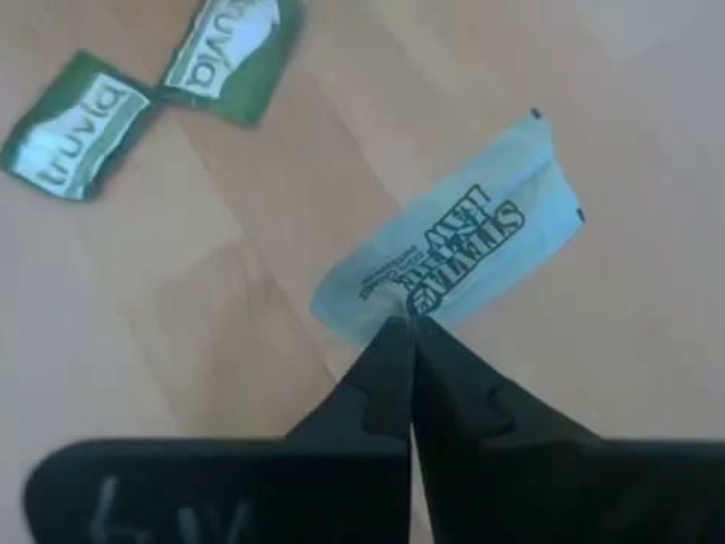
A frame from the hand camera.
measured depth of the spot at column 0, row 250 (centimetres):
16.3
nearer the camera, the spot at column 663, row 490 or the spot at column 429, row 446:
spot at column 663, row 490
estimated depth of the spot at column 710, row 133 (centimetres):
16.4
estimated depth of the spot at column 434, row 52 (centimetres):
17.4
